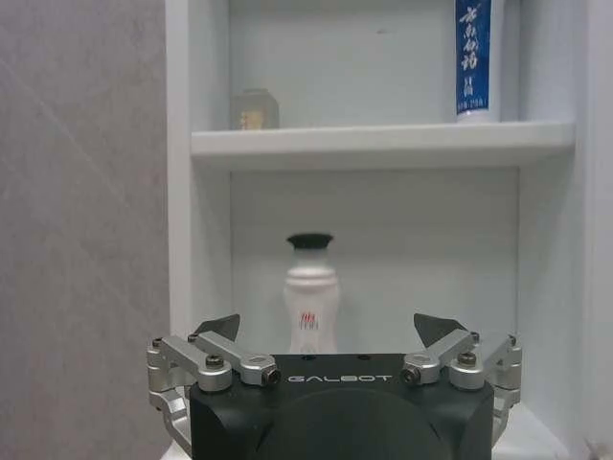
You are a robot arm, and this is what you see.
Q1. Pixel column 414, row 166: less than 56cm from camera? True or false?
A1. true

